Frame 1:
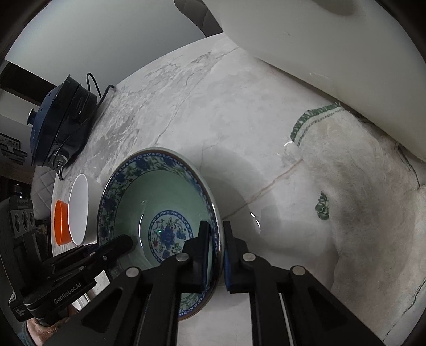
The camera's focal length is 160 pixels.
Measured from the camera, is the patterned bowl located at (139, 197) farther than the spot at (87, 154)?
No.
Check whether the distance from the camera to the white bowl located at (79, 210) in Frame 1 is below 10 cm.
No.
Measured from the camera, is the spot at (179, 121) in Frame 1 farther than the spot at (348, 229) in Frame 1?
Yes.
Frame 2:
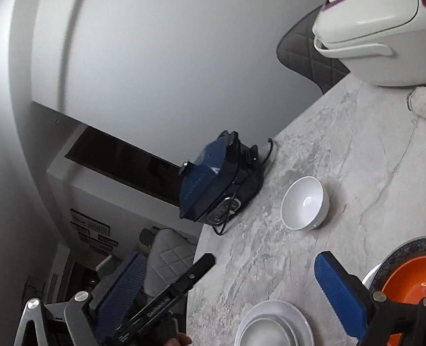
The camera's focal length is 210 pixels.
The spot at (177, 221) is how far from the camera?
245.4 cm.
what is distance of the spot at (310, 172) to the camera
44.9 cm.
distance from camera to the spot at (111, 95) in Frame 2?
110.1 cm.
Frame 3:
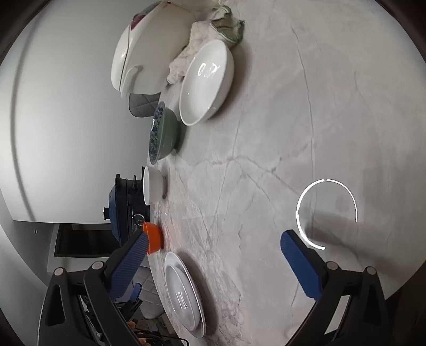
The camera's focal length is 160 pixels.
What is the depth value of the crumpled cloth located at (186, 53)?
28.4 cm.
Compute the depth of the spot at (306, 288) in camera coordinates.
6.3 cm.
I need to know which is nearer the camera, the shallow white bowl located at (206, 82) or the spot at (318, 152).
The spot at (318, 152).
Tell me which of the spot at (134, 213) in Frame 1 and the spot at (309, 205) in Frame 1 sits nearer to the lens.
The spot at (309, 205) in Frame 1.
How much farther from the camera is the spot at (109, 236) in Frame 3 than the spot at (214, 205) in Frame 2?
195.2 cm.
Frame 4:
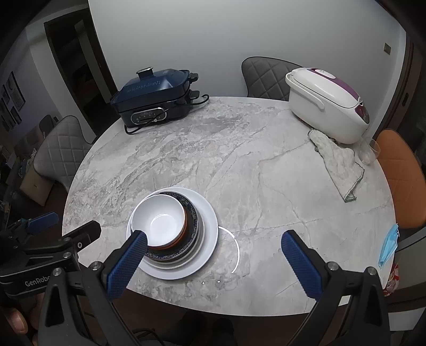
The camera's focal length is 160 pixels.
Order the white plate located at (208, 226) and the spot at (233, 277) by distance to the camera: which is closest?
The spot at (233, 277).
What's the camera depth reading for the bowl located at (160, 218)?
33.1 cm.
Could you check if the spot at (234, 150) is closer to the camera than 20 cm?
No.
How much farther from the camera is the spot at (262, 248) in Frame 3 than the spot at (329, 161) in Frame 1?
7.2 cm.
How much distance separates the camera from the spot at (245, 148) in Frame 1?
15.0 cm.
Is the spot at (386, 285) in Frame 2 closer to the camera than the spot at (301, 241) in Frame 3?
No.
